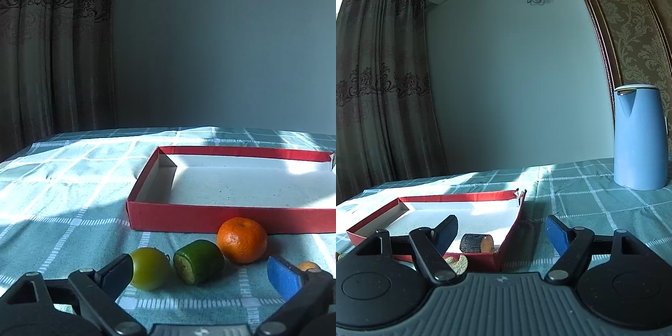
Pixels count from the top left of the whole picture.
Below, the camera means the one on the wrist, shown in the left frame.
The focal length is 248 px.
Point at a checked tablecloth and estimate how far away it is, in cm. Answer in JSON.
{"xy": [42, 199], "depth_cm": 29.9}
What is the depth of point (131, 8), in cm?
100.8
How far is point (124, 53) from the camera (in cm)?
113.6
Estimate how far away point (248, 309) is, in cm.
16.4
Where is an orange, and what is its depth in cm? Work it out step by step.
Position in the image: (242, 235)
Opposite edges: (216, 236), (267, 244)
Apparent size = √((267 - 216)² + (244 - 236)²) = 52 px
Real size ≈ 4.5 cm
Distance from the camera = focal length × real size / apparent size = 248 × 4.5 / 52 = 21.5 cm
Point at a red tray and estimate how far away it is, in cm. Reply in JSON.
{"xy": [241, 186], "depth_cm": 34.3}
